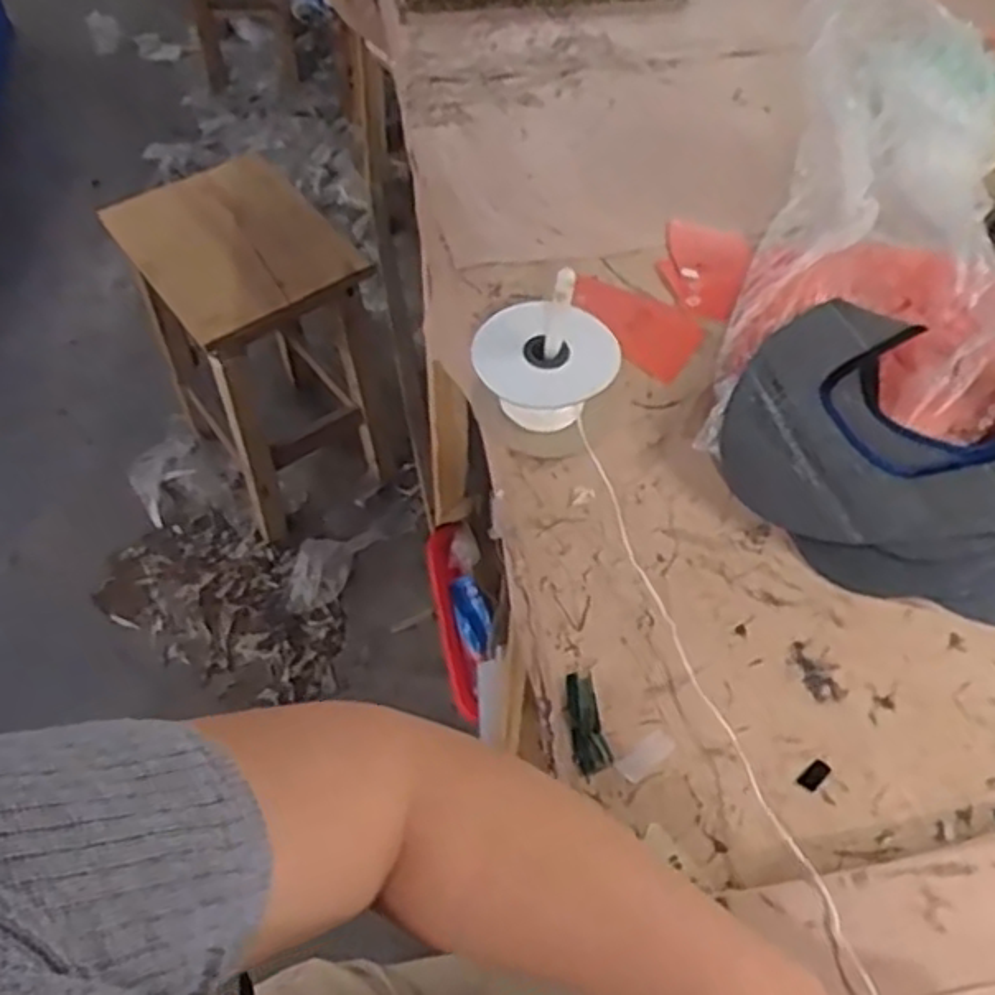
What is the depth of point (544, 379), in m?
0.575
